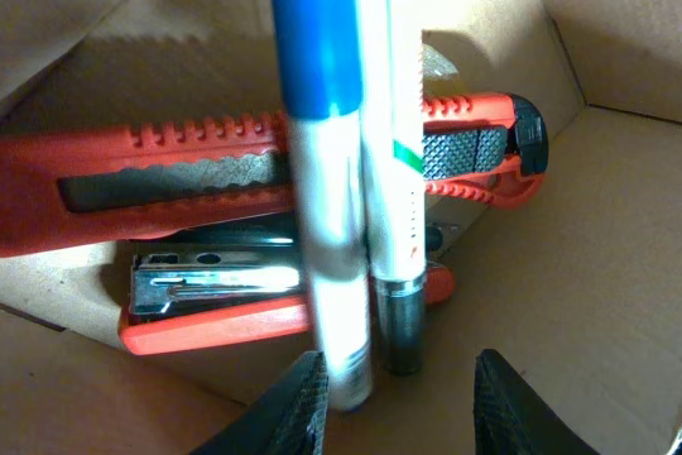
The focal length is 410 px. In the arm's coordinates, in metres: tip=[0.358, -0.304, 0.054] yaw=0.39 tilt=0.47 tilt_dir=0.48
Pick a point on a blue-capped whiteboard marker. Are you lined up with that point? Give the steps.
Blue-capped whiteboard marker: at (313, 23)
Going straight down, the gripper lands at: (353, 320)
Gap right in the image ≈ -0.009 m
Gap up in the image ≈ 0.073 m
Image right, in the arm's axes = (cos(yaw), sin(yaw)) = (cos(0.39), sin(0.39)) = (0.925, 0.380)
Image up, in the arm's axes = (-sin(yaw), cos(yaw)) = (-0.380, 0.925)
Move = gap right × image right + gap up × image up = -0.009 × (0.925, 0.380) + 0.073 × (-0.380, 0.925) = (-0.036, 0.064) m
New position = tip + move = (0.358, -0.304) + (-0.036, 0.064) = (0.322, -0.240) m
Length of the move = √((-0.036)² + 0.064²) = 0.073 m
Lined up (within 0.02 m)? 0.073 ≥ 0.02, so no
